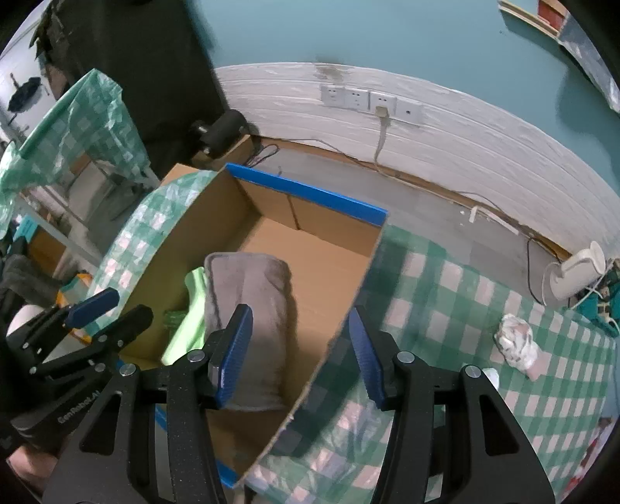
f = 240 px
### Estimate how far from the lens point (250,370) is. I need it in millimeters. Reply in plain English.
Measured from the camera, point (250,370) is 235 mm away.

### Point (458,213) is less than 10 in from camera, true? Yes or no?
no

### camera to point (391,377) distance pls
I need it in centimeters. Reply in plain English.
Looking through the camera, point (391,377) is about 6.9 cm away.

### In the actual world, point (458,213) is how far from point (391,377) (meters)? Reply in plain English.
The segment joining point (458,213) and point (391,377) has a length of 0.874 m.

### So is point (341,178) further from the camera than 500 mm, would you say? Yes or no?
yes

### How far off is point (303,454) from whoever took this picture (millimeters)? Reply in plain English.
The range from the camera to point (303,454) is 213 mm.

